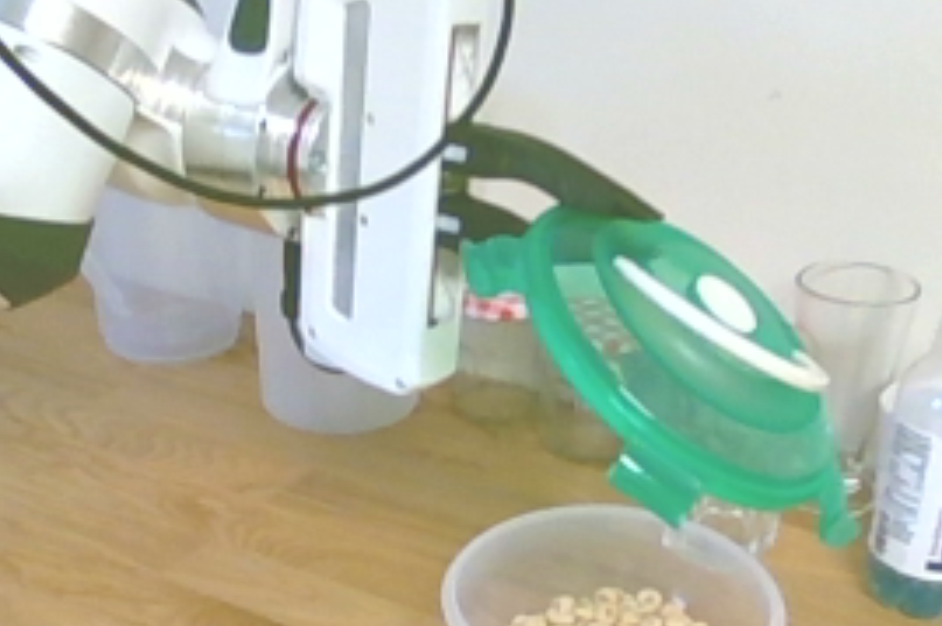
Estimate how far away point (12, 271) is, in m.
0.582
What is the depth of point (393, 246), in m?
0.612
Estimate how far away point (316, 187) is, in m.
0.624
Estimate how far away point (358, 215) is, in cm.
61.9
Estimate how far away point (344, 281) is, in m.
0.639
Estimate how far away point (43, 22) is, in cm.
57.0
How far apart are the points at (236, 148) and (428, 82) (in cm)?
9.7
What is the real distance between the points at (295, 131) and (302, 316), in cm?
8.9
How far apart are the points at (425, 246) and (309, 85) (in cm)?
8.7
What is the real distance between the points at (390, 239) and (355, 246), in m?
0.021
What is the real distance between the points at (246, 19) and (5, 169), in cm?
12.5
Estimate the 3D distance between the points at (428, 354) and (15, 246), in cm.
18.7
